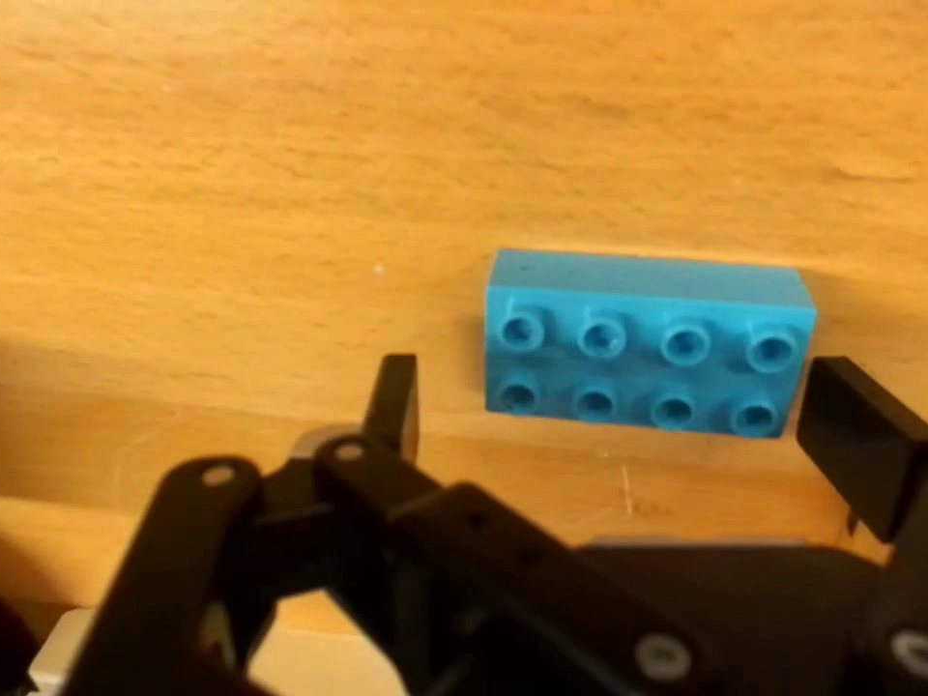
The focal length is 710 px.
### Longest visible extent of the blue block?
approximately 6.8 centimetres

